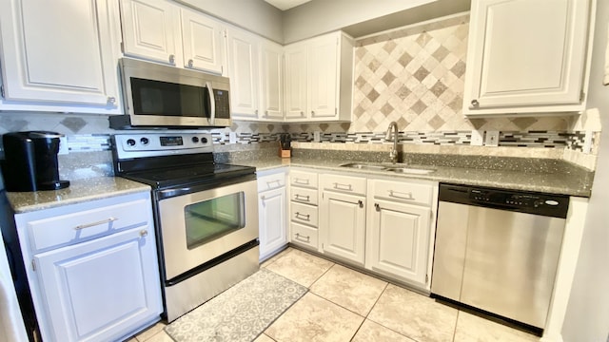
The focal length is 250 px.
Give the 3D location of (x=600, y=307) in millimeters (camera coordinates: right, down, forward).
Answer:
(1186, 547, 1010)

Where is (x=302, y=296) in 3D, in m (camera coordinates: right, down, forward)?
(-0.02, 0.92, 1.84)

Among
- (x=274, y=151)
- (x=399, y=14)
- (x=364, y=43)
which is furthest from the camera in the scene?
(x=274, y=151)

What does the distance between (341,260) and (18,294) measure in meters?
2.06

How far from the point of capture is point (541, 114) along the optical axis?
1691mm

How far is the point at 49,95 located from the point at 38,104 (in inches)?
2.9

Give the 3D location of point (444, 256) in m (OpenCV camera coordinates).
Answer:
(0.95, 0.59, 1.71)

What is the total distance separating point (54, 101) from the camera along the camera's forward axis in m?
1.38

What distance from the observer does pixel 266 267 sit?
224cm

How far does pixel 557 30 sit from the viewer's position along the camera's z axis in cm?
147

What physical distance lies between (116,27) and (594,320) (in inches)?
113

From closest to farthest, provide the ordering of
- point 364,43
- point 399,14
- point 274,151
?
point 399,14, point 364,43, point 274,151

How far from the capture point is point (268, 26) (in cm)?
254

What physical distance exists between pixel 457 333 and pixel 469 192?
0.85 meters

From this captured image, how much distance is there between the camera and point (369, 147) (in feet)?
8.36

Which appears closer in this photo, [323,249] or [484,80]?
[484,80]

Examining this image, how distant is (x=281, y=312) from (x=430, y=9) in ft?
8.15

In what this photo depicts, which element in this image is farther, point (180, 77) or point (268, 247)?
point (268, 247)

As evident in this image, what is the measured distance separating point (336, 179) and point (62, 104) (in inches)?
72.4

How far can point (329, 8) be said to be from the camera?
2.34 m

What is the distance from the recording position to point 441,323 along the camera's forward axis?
1.58 meters

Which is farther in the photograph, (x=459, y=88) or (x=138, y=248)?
(x=459, y=88)

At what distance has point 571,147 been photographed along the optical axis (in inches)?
63.6
